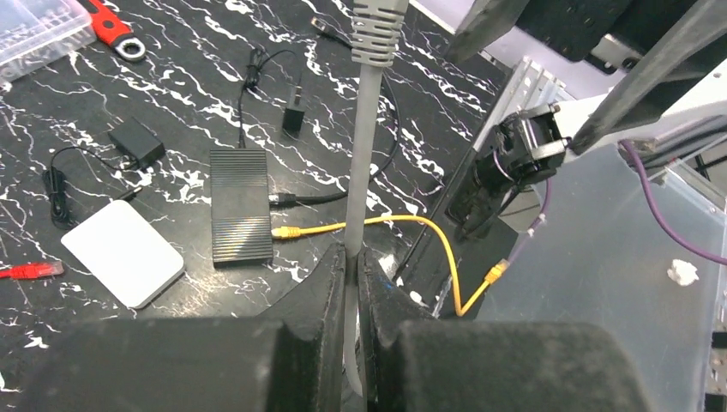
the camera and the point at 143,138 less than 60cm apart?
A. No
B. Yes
B
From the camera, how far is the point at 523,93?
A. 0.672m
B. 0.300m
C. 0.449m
A
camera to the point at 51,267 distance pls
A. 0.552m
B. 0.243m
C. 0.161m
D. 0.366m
D
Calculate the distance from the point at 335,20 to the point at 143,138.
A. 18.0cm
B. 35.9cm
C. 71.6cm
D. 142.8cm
B
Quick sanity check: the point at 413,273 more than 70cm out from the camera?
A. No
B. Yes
A
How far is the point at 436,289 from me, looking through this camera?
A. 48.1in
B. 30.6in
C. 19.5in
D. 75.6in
C
